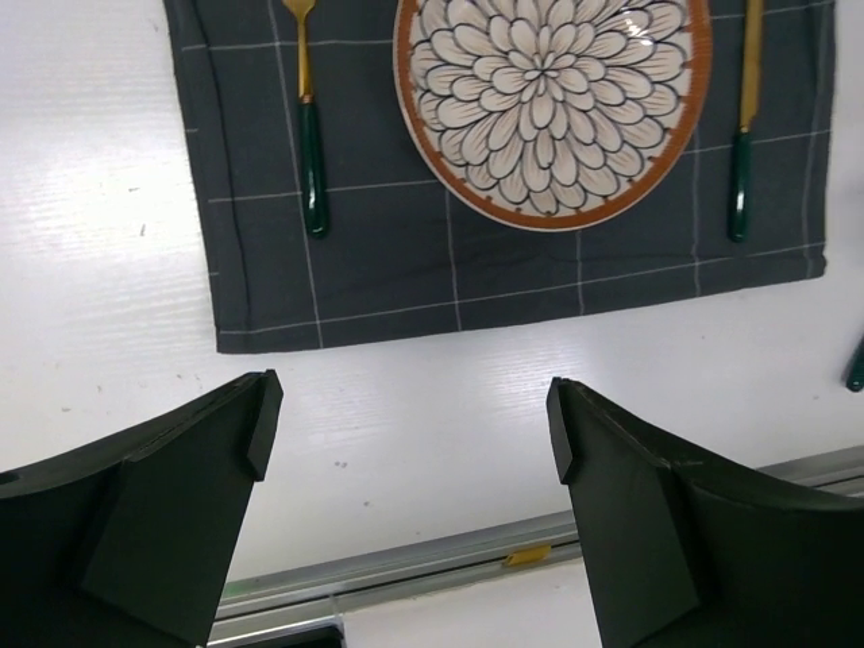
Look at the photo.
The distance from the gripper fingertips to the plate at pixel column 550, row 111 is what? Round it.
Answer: Roughly 11 in
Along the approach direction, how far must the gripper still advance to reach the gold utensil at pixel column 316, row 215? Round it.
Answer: Roughly 8 in
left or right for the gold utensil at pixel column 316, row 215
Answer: Left
